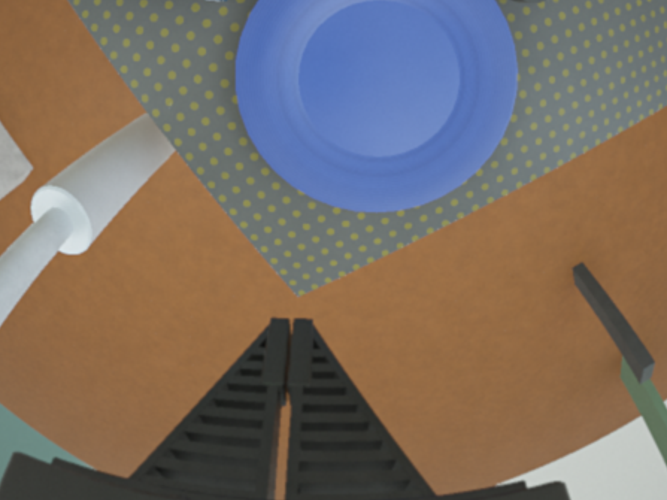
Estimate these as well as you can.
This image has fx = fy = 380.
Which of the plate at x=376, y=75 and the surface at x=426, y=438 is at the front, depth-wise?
plate at x=376, y=75
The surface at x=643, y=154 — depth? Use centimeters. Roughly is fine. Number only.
127
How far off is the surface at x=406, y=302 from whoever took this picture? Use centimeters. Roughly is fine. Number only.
171
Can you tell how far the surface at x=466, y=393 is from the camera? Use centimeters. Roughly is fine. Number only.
219
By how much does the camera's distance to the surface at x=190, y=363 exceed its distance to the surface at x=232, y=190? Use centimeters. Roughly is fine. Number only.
162
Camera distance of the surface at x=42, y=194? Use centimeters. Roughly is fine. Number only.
33
